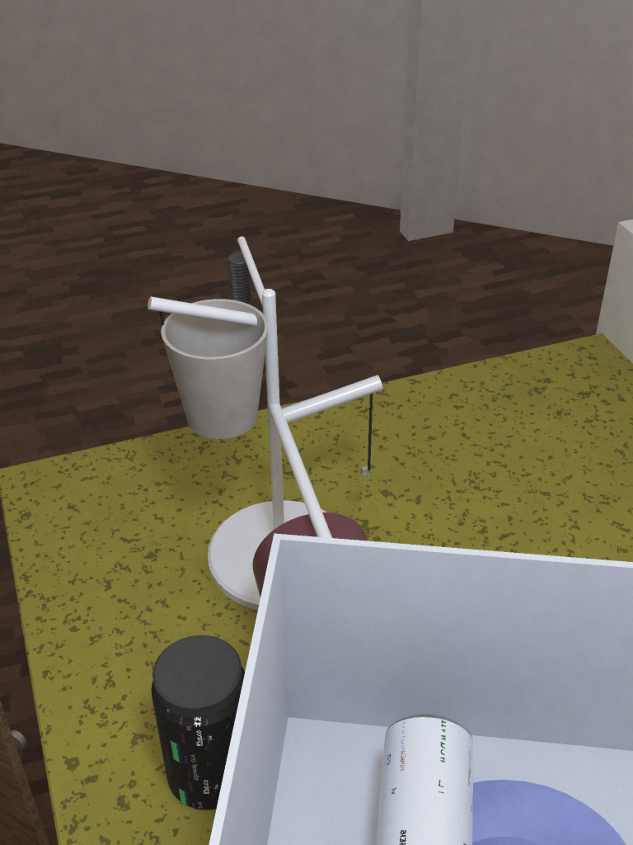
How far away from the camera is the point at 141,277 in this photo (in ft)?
10.369

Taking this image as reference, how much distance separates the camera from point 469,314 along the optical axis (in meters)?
2.985

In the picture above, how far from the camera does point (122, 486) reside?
1.100 meters

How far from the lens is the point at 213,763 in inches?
30.02

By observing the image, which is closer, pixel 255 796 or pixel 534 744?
pixel 255 796

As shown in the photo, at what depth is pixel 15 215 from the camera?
3480 millimetres

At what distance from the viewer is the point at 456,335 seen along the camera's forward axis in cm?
290.4

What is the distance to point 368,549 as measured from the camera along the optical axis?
2.389 ft

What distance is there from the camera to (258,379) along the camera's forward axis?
2.694 ft

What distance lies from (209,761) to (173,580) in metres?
0.262

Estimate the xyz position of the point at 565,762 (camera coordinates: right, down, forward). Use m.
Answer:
(0.204, 0.279, 0.834)

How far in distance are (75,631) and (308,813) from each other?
286mm

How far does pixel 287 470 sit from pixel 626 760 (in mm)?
461

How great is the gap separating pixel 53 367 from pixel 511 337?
128.3cm

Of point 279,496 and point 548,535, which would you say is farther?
point 548,535

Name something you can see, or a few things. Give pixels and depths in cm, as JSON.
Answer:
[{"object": "jar", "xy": [196, 715], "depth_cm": 72.6}]

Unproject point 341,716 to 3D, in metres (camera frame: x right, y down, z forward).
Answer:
(0.021, 0.249, 0.860)

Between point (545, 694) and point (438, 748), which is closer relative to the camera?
point (438, 748)
